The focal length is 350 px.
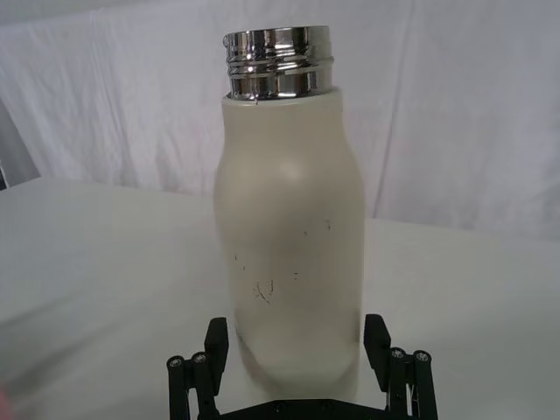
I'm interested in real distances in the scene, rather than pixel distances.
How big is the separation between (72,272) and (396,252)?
39.1cm

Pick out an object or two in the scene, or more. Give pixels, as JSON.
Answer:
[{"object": "thermos", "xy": [289, 236]}]

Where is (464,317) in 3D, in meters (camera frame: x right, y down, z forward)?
(0.160, 0.090, 0.302)

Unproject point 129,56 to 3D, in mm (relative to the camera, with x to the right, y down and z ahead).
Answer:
(-270, -278, 598)

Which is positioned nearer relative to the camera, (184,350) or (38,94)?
(184,350)

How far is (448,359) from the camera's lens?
26.3 cm

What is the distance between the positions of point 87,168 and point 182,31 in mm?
404

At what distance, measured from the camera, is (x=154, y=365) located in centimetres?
27.8

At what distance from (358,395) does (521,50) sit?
1.311ft

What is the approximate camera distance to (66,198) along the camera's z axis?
64.7cm

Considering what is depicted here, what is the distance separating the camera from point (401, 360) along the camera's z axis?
14.7 centimetres

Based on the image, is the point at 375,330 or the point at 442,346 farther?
the point at 442,346

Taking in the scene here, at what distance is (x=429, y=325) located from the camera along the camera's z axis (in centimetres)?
29.7

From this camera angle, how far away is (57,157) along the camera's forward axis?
2.602 ft

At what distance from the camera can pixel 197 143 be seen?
61.3 cm

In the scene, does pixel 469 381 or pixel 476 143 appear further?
pixel 476 143

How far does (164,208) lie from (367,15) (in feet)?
1.341

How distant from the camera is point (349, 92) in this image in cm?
46.3
